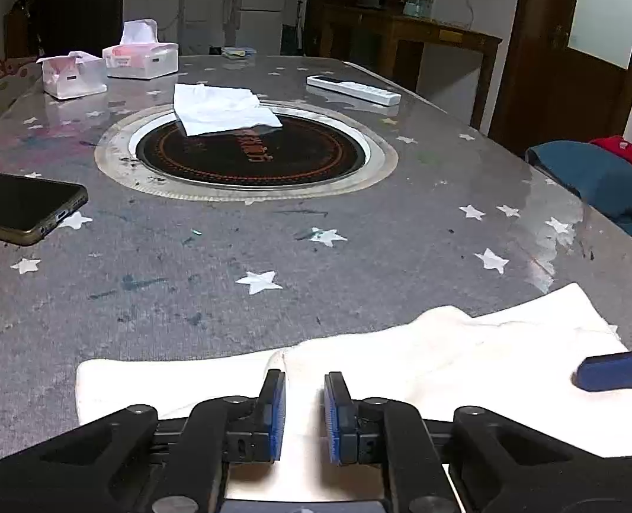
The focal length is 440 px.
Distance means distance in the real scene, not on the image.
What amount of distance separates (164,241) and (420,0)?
2.893 meters

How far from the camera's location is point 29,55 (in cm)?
318.8

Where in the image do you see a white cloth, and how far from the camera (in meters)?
(225, 110), 0.522 meters

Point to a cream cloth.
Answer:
[450,362]

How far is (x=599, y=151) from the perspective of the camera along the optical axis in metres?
1.145

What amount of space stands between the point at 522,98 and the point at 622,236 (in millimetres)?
2277

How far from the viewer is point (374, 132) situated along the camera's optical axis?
1.709 ft

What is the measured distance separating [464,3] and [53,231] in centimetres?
291.4

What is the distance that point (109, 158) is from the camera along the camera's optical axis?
1.264ft

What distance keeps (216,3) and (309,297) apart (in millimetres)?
4888

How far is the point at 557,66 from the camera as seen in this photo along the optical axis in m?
2.113

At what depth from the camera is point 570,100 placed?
2088 mm

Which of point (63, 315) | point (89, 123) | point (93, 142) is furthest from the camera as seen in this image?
point (89, 123)

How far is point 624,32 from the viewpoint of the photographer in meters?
1.637

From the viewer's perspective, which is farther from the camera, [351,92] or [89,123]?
[351,92]

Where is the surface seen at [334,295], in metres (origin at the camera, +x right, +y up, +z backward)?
(0.011, -0.022, -0.248)

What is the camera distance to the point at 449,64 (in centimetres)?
267.1

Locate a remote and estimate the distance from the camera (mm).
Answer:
[352, 90], 664 mm

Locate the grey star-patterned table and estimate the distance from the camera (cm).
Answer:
(243, 285), 24.6 cm

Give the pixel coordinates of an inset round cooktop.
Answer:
[243, 155]

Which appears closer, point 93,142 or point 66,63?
point 93,142

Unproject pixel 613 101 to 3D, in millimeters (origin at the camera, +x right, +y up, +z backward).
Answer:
(1561, 828, -1814)

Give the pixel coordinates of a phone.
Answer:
[3, 206]
